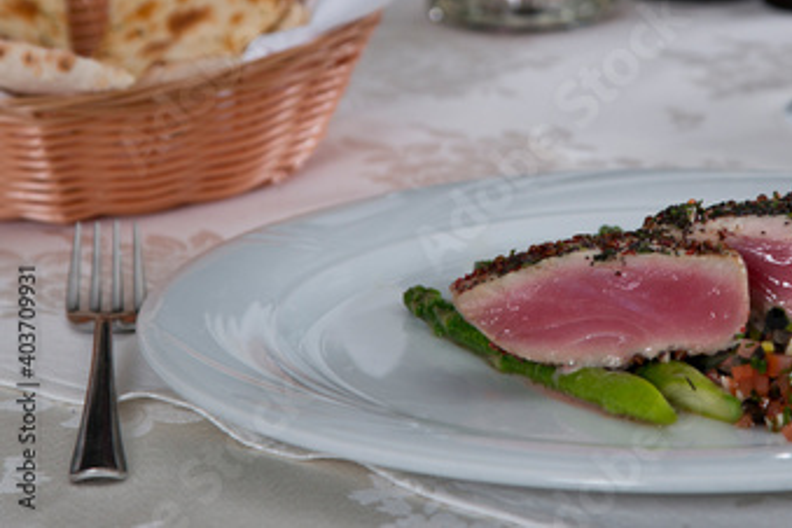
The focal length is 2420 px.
So how far away from us is the seared tuna steak slice @ column 608, row 300 in this picture?
(A) 0.426m (B) 0.684m
Answer:
(B) 0.684m
How far away does the spot at column 477, row 113 sit from the point where this was shot?
(A) 0.198m (B) 0.574m (C) 0.337m (D) 0.977m
Answer:
(D) 0.977m
What's the depth of the silver fork in this frame?
(A) 0.315m (B) 1.491m (C) 0.685m (D) 3.241m
Answer:
(C) 0.685m
Is the distance from the camera to the spot at column 314, row 181 greater than the distance to the spot at column 634, row 281?
(A) No (B) Yes
Answer:
(B) Yes
What's the distance from my viewpoint to the spot at column 470, row 40?
(A) 1.095m (B) 0.263m (C) 0.537m
Answer:
(A) 1.095m
How distant is the silver fork @ column 101, row 367 from the seared tuna steak slice @ column 608, row 300?
(A) 0.216m (B) 0.145m (C) 0.477m (D) 0.321m
Answer:
(B) 0.145m
